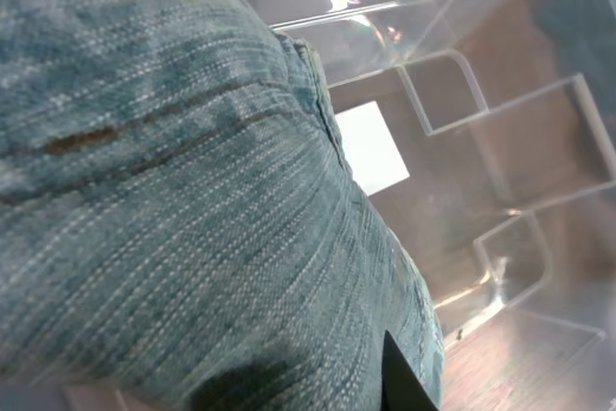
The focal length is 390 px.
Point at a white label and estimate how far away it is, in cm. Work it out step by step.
Pixel: (371, 154)
Edges: (350, 109), (386, 187)
Span in the image = sqrt((386 - 350)^2 + (187 - 109)^2) = 86 px
Real span: about 7.2 cm
Distance = focal length * real span / span in the image = 390 * 7.2 / 86 = 32.7 cm
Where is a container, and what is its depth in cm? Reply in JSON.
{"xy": [547, 213], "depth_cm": 39.9}
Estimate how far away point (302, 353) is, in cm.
7.0
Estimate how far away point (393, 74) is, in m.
0.348
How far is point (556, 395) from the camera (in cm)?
36.4
